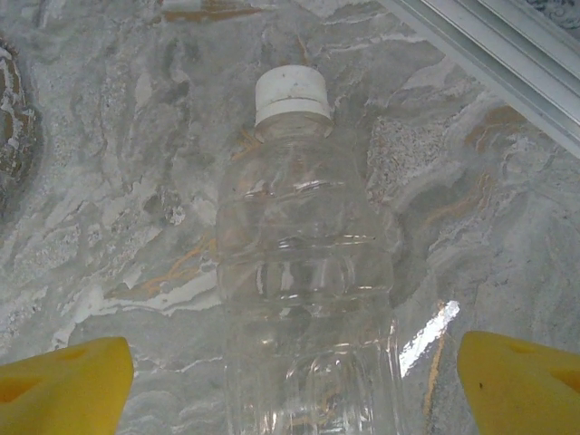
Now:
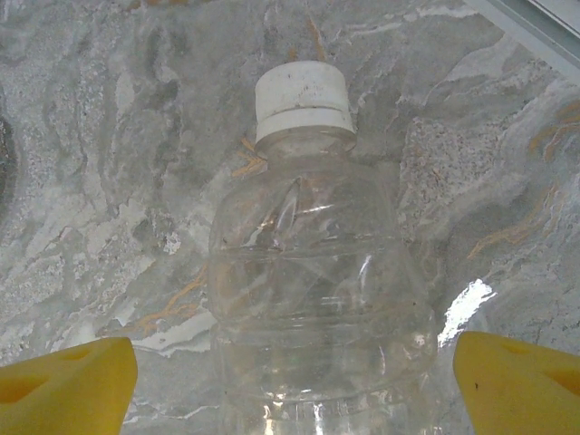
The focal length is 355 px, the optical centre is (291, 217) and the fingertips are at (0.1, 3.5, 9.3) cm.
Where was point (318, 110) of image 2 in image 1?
[305, 100]
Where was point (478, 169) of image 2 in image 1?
[427, 157]
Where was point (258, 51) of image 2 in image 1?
[256, 60]
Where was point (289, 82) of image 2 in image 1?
[283, 79]
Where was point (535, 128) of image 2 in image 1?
[469, 127]
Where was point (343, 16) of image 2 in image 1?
[323, 37]
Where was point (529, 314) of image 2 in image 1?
[469, 274]
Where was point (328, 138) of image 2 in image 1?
[312, 123]
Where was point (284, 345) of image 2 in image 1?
[275, 265]
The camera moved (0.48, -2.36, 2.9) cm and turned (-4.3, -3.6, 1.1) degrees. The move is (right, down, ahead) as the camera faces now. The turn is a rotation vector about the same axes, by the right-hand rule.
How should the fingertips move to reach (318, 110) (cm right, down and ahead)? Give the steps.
In image 1: (305, 100)
Lens distortion: small
Corrected for the turn = (305, 100) rotated by (4.3, 3.6, -1.1) degrees = (326, 69)
Shift in y = 69 - 110 = -41 px
Pixels from centre = 69 - 217 = -148 px
Depth = (focal length × move down - pixels from centre × move ahead) / shift = (355 × (-2.36) - (-148) × 2.9) / (-41) = (-837.8 - (-429.2)) / (-41) = -408.6 / (-41) = 10.0 cm
Right of the camera = (x - centre x) × depth / focal length = (318 - 291) × 10.0 / 355 = 0.8 cm
Down from the camera = (y - centre y) × depth / focal length = (110 - 217) × 10.0 / 355 = -3.0 cm
From the fingertips = (right, down, depth) - fingertips = (0.8, -3.0, 10.0) - (0.1, 3.5, 9.3) = (0.7, -6.5, 0.7) cm
Is that point where the fingertips would close? no
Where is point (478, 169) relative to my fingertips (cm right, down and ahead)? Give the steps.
In image 1: (427, 157)
Lens distortion: small
Corrected for the turn = (427, 157) rotated by (4.3, 3.6, -1.1) degrees = (454, 124)
Shift in y = 124 - 169 = -45 px
Pixels from centre = 124 - 217 = -93 px
Depth = (focal length × move down - pixels from centre × move ahead) / shift = (355 × (-2.36) - (-93) × 2.9) / (-45) = (-837.8 - (-269.7)) / (-45) = -568.1 / (-45) = 12.6 cm
Right of the camera = (x - centre x) × depth / focal length = (478 - 291) × 12.6 / 355 = 6.6 cm
Down from the camera = (y - centre y) × depth / focal length = (169 - 217) × 12.6 / 355 = -1.7 cm
From the fingertips = (right, down, depth) - fingertips = (6.6, -1.7, 12.6) - (0.1, 3.5, 9.3) = (6.5, -5.2, 3.3) cm
Is that point where the fingertips would close? no
